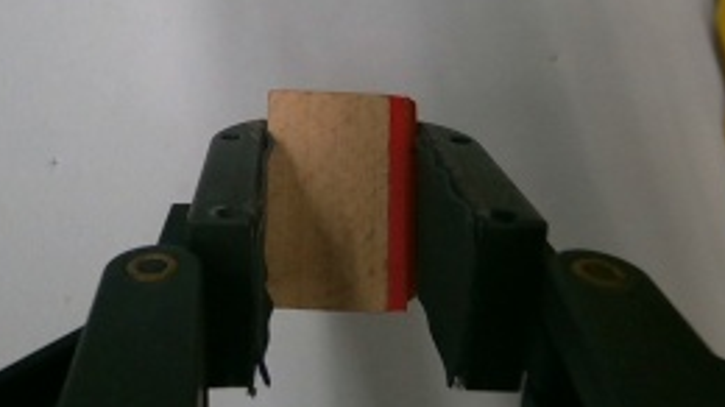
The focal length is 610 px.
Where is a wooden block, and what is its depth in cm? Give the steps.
Location: (341, 132)
Opposite edges: (337, 307), (341, 93)
Size in pixels = √((341 - 337)² + (307 - 93)²) = 214 px
Real size ≈ 2.9 cm
Distance from the camera = focal length × real size / size in pixels = 610 × 2.9 / 214 = 8.3 cm
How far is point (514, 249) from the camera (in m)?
0.066
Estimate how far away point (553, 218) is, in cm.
14.5
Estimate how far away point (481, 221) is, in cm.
6.7
